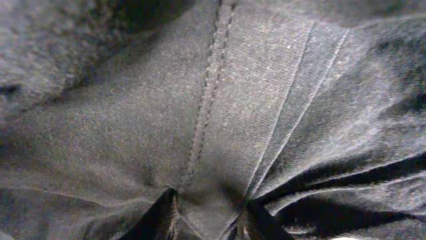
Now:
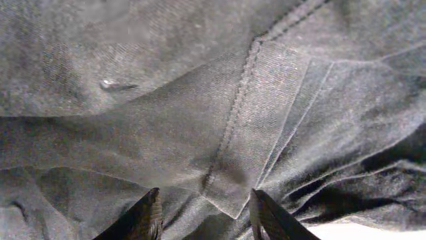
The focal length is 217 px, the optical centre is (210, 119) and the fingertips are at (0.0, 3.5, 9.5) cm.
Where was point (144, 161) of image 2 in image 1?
[97, 177]
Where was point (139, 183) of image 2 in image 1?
[97, 202]
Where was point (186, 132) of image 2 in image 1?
[143, 140]
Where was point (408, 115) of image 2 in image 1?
out of view
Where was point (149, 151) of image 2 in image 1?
[100, 165]
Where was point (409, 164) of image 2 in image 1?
out of view
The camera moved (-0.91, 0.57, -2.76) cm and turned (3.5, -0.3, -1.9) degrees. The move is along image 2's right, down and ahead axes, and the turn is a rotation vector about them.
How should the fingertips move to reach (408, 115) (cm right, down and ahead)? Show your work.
In image 1: out of view, so can't triangulate
Depth by eye ≈ 9.1 cm
Right of the camera = (x − centre x) × depth / focal length = (408 − 210) × 9.1 / 217 = 8.3 cm
Down from the camera = (y − centre y) × depth / focal length = (115 − 119) × 9.1 / 217 = -0.2 cm
Offset = (right, down, depth) − fingertips = (8.3, -0.2, 9.1) − (0.0, 3.5, 9.5) = (8.3, -3.7, -0.4) cm
Is that point where the fingertips would close? no
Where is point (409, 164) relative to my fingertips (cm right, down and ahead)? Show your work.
In image 1: out of view, so can't triangulate
Depth by eye ≈ 10.2 cm
Right of the camera = (x − centre x) × depth / focal length = (409 − 210) × 10.2 / 217 = 9.4 cm
Down from the camera = (y − centre y) × depth / focal length = (164 − 119) × 10.2 / 217 = 2.1 cm
Offset = (right, down, depth) − fingertips = (9.4, 2.1, 10.2) − (0.0, 3.5, 9.5) = (9.4, -1.4, 0.7) cm
Is that point where the fingertips would close? no
